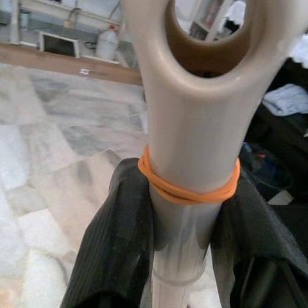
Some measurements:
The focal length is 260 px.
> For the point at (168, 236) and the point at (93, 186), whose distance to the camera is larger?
point at (93, 186)
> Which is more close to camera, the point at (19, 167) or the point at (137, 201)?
point at (137, 201)
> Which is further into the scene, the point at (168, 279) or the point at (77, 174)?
point at (77, 174)
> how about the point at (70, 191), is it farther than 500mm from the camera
yes
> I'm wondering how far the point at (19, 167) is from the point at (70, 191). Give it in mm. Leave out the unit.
218
